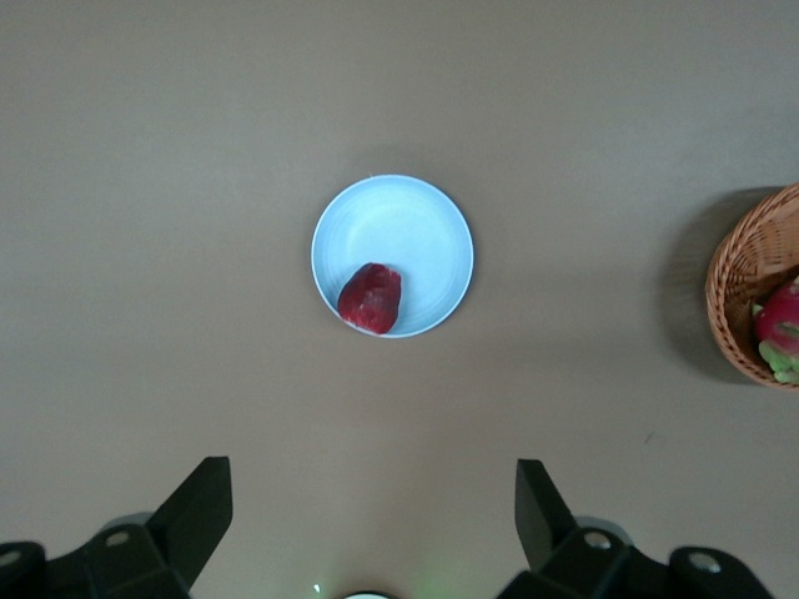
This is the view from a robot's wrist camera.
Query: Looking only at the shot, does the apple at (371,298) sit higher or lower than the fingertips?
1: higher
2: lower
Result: 1: higher
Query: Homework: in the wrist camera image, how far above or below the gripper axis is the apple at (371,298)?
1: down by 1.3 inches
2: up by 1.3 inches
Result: 2: up by 1.3 inches
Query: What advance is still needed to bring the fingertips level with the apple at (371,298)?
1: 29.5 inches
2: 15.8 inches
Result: 2: 15.8 inches
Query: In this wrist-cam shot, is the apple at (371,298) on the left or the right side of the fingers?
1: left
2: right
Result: 1: left
